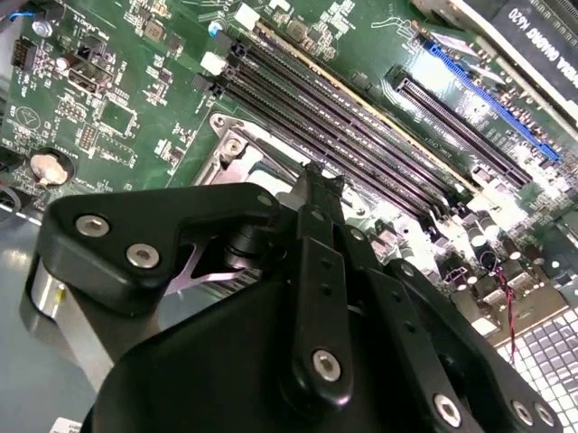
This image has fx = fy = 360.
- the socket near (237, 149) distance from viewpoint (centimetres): 18.4
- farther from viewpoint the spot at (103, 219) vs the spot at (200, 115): spot at (200, 115)
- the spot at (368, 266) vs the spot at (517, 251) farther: spot at (517, 251)
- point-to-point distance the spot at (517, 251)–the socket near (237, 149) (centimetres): 17.0
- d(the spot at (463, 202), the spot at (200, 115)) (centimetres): 14.5
